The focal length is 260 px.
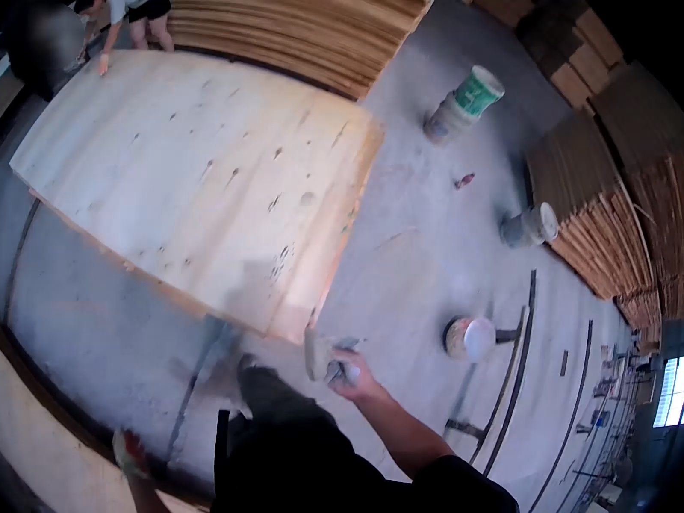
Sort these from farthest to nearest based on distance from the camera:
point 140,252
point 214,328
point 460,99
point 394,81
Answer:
point 394,81, point 460,99, point 214,328, point 140,252

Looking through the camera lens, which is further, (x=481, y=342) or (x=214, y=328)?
(x=481, y=342)

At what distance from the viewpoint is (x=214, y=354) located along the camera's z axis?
1.133 m

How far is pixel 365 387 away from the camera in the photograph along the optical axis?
0.444m

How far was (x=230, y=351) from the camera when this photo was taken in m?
1.186

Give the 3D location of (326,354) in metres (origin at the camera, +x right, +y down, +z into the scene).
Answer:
(-0.027, 0.180, 0.456)

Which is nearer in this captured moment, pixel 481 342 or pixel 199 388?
pixel 199 388

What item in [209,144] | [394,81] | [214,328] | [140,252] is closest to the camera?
[140,252]

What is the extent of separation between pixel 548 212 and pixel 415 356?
1559mm

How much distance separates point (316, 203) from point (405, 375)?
3.741 feet

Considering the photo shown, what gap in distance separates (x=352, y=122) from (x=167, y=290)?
113.5cm

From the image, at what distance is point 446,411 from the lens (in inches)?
57.41

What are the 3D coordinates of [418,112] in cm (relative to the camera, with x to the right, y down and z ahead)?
(67.6, -125.2, 197.9)

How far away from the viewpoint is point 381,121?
129.1 cm

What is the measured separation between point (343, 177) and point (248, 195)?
0.416 metres

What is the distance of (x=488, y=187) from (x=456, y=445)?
6.877 ft

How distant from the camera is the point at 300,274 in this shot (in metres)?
0.975

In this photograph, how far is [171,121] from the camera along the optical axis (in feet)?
3.163

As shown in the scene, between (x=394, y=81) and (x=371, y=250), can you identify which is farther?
(x=394, y=81)

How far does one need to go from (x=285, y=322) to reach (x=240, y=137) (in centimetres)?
83.0

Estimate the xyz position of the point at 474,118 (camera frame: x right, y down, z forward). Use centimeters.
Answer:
(97.6, -100.3, 155.0)

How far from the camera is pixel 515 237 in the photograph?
1.924 m

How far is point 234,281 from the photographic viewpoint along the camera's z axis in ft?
2.961
